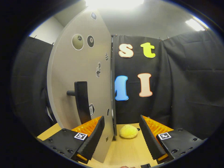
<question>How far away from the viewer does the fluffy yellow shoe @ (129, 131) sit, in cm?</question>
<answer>52.0 cm</answer>
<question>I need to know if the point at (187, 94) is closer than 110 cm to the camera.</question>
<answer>Yes</answer>
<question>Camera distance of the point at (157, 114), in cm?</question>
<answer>79.2 cm</answer>
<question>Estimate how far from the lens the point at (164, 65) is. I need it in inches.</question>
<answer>31.8 in</answer>
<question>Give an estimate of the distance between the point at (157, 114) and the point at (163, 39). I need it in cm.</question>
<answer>137.7 cm</answer>
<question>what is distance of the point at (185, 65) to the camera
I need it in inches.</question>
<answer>20.8 in</answer>
